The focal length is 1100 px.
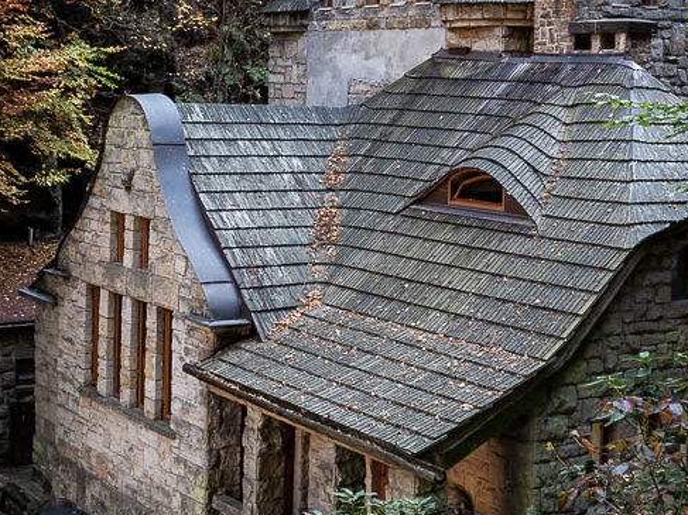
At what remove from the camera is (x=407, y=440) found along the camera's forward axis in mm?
10094

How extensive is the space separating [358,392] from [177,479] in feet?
11.2

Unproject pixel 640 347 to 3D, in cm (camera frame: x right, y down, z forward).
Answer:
(286, 87, 1139)

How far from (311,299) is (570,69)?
13.5 ft

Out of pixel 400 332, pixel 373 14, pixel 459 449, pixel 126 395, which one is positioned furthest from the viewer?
pixel 373 14

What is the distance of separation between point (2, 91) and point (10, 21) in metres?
1.21

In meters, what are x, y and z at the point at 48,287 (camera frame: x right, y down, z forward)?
(-4.35, 0.45, 15.96)

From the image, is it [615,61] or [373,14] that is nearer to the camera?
[615,61]

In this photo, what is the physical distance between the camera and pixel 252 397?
1174 cm

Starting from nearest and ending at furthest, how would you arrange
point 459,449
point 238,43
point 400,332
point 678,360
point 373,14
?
1. point 678,360
2. point 459,449
3. point 400,332
4. point 373,14
5. point 238,43

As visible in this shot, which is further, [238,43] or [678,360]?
[238,43]

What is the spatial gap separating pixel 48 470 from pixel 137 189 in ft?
16.5

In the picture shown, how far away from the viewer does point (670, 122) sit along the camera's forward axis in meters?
9.00

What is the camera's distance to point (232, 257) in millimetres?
13169

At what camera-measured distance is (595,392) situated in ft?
36.2

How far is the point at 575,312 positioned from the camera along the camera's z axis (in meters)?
10.8

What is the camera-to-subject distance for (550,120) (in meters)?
12.9

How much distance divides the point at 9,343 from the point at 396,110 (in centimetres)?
828

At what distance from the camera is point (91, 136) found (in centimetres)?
2274

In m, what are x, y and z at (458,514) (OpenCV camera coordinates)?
(1.14, 2.62, 11.71)

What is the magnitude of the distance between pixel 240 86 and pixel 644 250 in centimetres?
1462

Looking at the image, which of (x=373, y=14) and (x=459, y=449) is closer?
(x=459, y=449)

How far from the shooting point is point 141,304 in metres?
14.4
